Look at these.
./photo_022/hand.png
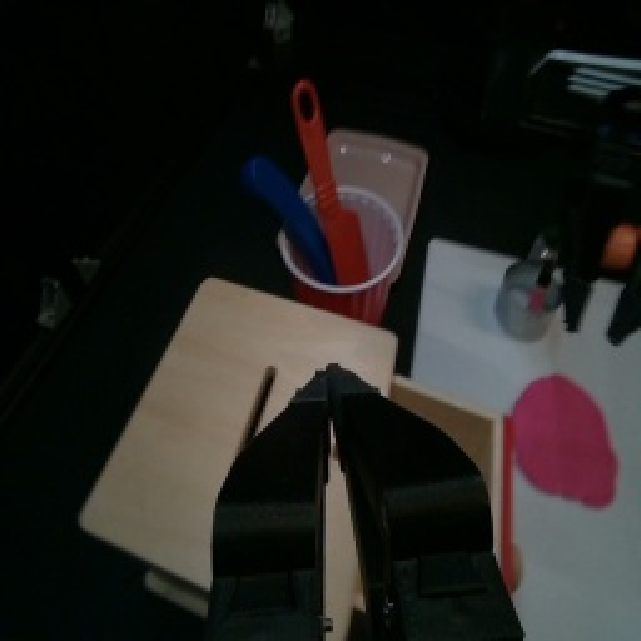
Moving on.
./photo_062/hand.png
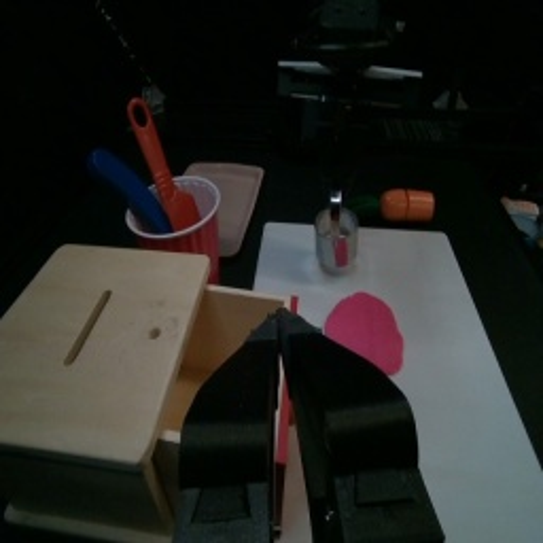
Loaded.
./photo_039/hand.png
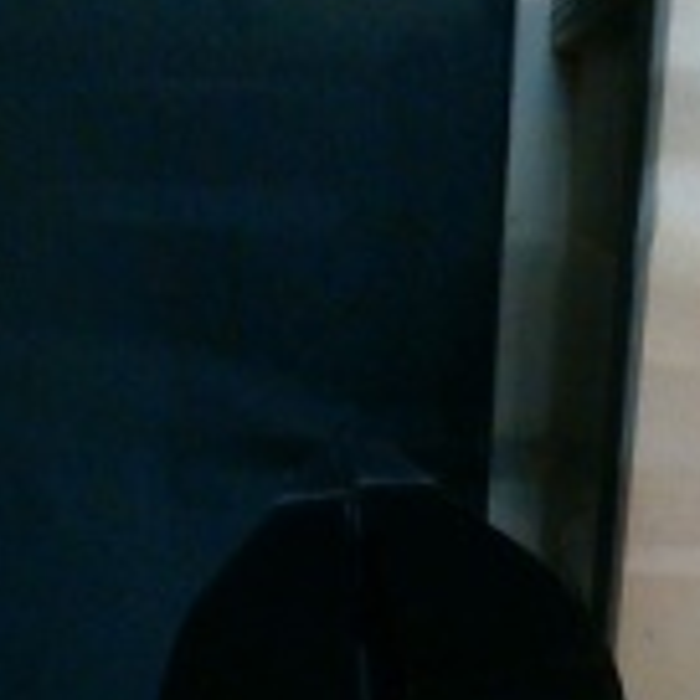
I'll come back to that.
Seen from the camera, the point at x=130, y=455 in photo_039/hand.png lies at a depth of 23 cm.
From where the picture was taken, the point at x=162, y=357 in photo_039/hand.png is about 22 cm away.
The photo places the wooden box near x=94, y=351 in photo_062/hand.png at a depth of 23 cm.
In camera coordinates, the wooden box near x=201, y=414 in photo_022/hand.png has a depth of 24 cm.
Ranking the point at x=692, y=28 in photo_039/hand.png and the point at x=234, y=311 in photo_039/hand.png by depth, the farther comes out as the point at x=234, y=311 in photo_039/hand.png.
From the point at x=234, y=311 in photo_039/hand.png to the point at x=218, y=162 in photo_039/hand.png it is 3 cm.
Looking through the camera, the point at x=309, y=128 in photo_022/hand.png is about 33 cm away.
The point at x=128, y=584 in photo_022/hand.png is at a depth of 31 cm.
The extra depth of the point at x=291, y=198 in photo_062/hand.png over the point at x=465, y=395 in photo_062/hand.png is 25 cm.
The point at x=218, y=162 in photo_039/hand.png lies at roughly 22 cm from the camera.
